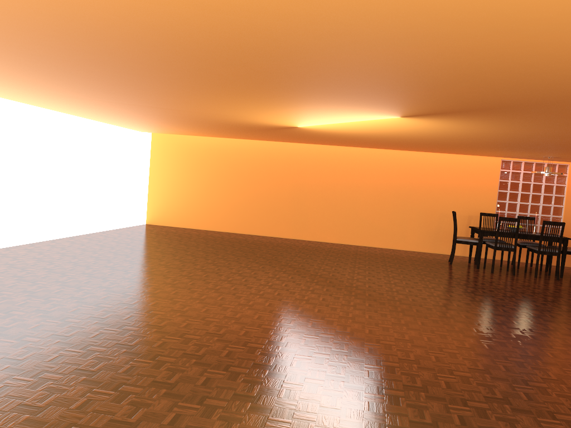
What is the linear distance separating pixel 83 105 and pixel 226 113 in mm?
1672

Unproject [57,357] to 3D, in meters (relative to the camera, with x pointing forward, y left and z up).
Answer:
(2.68, 1.24, -0.78)

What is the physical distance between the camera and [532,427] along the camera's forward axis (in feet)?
7.62

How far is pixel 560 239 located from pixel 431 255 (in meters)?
2.05

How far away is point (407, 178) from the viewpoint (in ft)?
28.4

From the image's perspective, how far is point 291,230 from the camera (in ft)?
29.7

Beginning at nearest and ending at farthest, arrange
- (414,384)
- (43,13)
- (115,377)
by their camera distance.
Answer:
(43,13)
(115,377)
(414,384)

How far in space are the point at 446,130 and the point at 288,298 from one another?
2.44 m

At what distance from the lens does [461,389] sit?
271cm

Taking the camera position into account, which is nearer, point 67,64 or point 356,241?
point 67,64

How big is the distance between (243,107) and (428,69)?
7.72ft

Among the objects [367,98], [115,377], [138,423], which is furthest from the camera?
[367,98]

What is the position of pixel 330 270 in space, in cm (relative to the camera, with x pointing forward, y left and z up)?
(608, -55, -70)

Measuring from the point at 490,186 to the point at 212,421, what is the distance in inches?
296

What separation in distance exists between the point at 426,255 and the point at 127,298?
5614 mm

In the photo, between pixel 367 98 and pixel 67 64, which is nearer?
pixel 67 64

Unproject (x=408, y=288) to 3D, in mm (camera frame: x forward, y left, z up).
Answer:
(5376, -1337, -809)

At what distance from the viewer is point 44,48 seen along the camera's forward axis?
290 centimetres

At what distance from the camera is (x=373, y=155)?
28.7 ft

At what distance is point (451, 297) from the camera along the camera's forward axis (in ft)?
16.7

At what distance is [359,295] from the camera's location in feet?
15.8

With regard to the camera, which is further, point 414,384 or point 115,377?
point 414,384

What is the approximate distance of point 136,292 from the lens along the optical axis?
4212 millimetres
